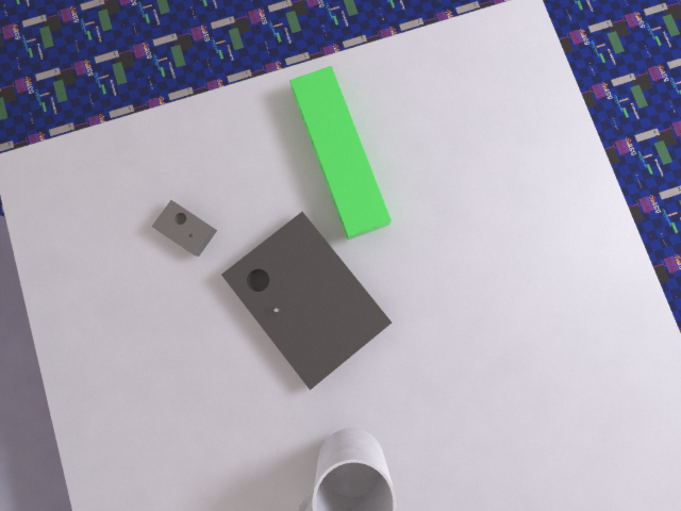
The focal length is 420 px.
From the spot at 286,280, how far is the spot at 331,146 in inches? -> 7.1 inches
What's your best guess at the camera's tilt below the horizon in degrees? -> 83°
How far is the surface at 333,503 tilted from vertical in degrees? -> 0°
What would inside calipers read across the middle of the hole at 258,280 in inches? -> 1.1 inches
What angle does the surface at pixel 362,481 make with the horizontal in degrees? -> 0°
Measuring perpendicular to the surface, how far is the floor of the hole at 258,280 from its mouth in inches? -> 0.8 inches
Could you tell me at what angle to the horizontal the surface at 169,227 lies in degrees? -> 1°
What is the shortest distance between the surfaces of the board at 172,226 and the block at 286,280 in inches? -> 1.7 inches
